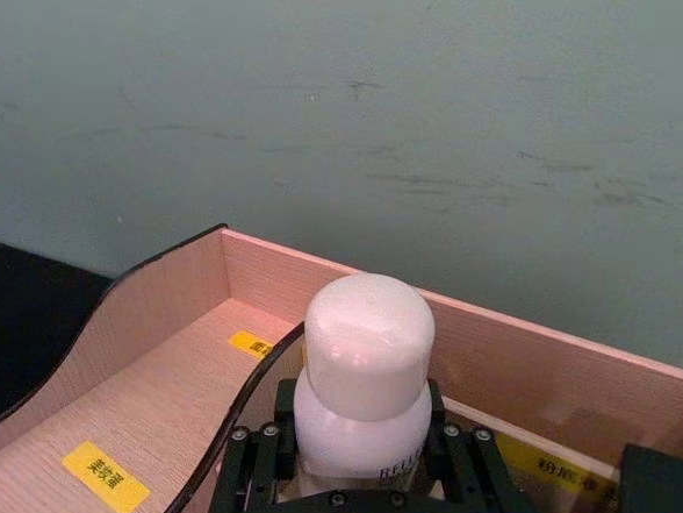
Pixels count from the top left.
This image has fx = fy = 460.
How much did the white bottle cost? I can't tell the bottle's price from this photo.
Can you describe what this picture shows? A black gripper holds a white, rounded-cap bottle over a pinkish wooden tray with dividers and yellow labels, in front of a scuffed grey-green wall.
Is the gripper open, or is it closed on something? Closed around a white bottle.
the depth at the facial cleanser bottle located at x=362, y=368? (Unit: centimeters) 11.3
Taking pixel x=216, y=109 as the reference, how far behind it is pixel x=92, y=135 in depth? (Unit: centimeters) 7.9
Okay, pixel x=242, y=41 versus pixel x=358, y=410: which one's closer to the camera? pixel x=358, y=410
